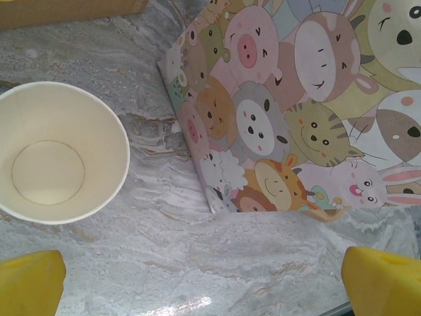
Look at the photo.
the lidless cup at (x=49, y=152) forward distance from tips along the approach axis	16.7 centimeters
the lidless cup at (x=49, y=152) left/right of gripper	left
